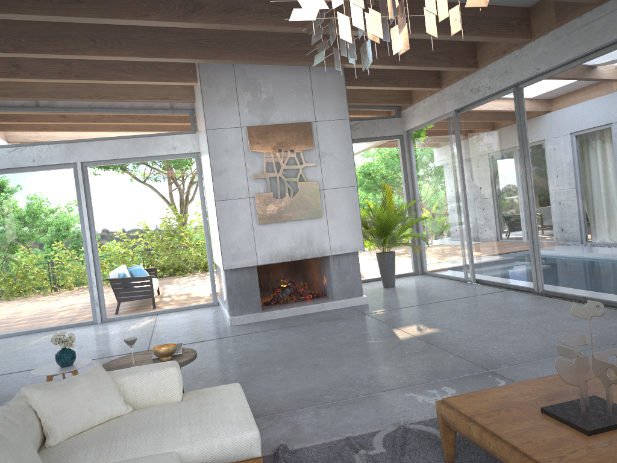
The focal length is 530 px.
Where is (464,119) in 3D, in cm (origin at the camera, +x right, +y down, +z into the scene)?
(242, -175, 830)

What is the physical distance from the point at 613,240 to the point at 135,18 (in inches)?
215

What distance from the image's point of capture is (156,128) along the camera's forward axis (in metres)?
9.12

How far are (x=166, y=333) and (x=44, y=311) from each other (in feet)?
8.99

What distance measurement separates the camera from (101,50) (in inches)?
249

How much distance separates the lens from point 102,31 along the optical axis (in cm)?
632

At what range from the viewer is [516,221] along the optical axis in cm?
733

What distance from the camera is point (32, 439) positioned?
9.10 ft

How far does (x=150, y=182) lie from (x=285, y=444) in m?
6.77

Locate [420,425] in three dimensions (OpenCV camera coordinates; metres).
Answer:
(0.69, 1.20, 3.30)

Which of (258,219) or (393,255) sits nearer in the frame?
(258,219)

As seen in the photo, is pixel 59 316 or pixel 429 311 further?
pixel 59 316

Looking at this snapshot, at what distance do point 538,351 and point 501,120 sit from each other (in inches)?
153

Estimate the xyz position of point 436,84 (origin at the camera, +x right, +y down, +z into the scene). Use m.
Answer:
(2.04, -2.35, 8.51)

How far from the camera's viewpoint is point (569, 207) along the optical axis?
6.32 metres

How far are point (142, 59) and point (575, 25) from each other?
4917 mm

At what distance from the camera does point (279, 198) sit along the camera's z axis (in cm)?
740

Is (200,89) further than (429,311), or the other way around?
(200,89)

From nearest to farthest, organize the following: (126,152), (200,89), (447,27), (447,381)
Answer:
(447,381), (447,27), (200,89), (126,152)

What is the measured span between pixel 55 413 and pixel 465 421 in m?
2.17

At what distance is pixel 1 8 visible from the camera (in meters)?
5.00

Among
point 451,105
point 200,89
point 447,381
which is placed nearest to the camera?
point 447,381

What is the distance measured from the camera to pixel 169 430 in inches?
114
